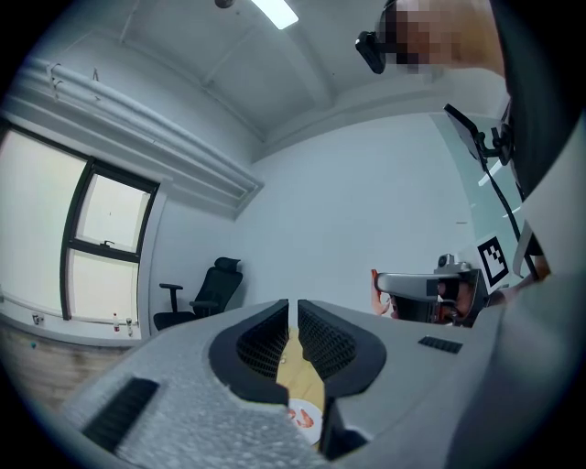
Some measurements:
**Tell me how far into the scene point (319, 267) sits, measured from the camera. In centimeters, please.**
108.9 cm.

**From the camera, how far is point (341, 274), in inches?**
38.5 in.

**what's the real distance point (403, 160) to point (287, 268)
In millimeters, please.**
1360 mm.

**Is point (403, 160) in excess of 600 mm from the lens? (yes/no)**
Yes.

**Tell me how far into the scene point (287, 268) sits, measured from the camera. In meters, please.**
1.245 m.

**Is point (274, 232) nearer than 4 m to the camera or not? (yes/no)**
Yes.

